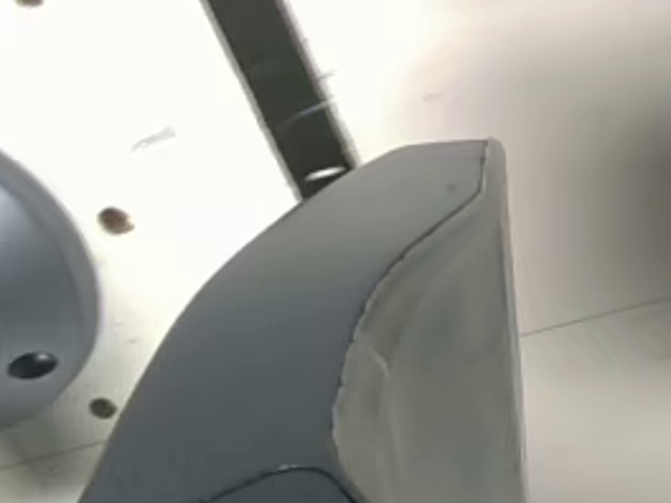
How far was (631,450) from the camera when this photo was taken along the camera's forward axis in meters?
0.316

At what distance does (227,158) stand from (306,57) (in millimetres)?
38

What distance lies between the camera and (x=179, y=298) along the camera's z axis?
12.05 inches

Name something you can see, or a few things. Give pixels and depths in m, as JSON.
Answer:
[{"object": "thin black strip", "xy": [257, 36], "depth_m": 0.262}]

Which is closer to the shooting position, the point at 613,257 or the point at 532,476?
the point at 613,257

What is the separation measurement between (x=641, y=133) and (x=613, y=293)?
52mm

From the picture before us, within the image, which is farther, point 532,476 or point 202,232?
point 532,476

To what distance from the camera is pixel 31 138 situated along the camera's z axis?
11.25 inches

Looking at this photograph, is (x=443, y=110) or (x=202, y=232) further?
(x=202, y=232)

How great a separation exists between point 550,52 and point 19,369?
178mm

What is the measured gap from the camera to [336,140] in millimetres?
274

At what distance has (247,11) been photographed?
0.259m

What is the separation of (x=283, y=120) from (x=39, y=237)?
0.253 ft

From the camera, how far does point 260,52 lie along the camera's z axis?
0.264m

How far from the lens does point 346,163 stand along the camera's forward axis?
0.276 meters

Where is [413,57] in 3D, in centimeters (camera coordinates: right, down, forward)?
(2.0, -5.1, 25.9)

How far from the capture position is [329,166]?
0.910 ft

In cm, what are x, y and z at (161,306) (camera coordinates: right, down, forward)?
(-5.1, 1.6, 30.9)
